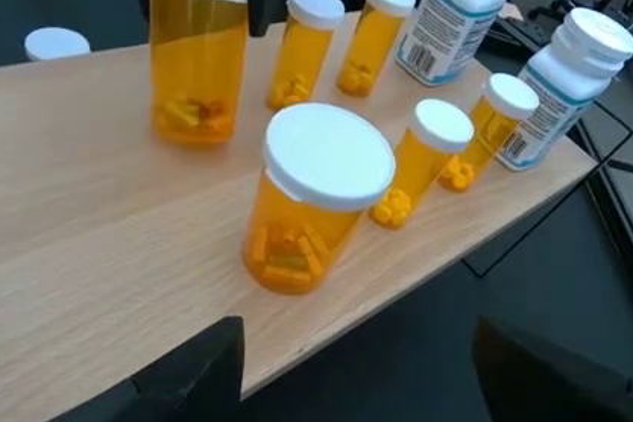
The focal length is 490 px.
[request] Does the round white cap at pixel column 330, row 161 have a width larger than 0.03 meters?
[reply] Yes
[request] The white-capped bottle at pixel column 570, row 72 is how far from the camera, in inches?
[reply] Around 10.1 inches.
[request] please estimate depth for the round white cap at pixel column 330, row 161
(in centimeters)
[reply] I'd say 15.9 centimeters.
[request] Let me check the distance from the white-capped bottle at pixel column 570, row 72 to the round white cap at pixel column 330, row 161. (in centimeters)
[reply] Straight line: 17.4 centimeters.
